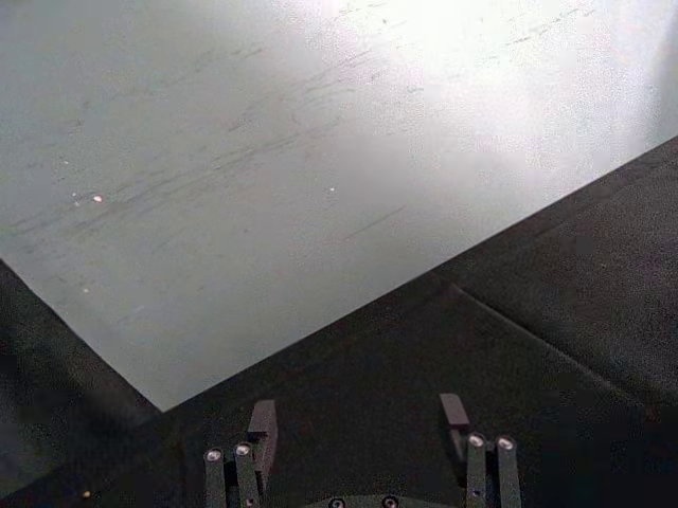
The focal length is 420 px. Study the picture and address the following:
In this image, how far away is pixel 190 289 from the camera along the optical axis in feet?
2.200

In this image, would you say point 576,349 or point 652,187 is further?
point 652,187

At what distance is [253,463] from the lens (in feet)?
0.489

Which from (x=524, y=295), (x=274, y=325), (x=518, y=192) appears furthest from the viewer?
(x=518, y=192)

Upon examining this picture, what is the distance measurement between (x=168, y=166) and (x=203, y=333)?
0.283m

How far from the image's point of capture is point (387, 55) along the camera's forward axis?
0.655 meters

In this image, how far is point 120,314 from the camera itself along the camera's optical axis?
647mm

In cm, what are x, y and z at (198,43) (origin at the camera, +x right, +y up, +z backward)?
(-19.4, 27.8, -56.5)

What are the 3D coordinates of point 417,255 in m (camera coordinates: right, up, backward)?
(0.147, -0.015, -0.798)

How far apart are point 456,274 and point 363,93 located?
368 mm

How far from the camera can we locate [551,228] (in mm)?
447

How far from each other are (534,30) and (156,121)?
2.132ft

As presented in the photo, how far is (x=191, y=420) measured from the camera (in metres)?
0.377

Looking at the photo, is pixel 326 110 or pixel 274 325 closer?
pixel 326 110

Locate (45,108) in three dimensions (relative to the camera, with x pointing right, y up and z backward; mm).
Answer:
(-381, 180, -533)

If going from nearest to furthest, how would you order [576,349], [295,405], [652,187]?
[576,349]
[295,405]
[652,187]

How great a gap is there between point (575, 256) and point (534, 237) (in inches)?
1.98

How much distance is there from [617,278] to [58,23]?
0.681 meters

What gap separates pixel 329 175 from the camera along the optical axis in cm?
68.6

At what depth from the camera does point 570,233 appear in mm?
430

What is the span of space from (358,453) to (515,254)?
0.253 meters

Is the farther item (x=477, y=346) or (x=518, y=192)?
(x=518, y=192)

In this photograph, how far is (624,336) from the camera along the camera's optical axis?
322 mm
